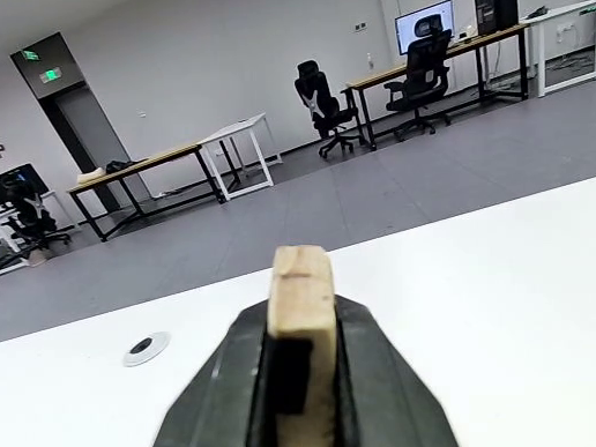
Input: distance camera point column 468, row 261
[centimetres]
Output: About 34.7 cm.
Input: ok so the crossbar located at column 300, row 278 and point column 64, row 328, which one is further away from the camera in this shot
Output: Point column 64, row 328.
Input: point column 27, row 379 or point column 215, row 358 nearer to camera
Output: Point column 215, row 358.
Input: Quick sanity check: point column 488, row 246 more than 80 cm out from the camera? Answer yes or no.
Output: No.
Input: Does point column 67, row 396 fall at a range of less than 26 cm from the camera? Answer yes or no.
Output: No.
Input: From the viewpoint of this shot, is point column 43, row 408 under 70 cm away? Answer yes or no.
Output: Yes.
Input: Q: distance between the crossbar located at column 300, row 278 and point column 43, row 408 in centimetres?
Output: About 47.1 cm.
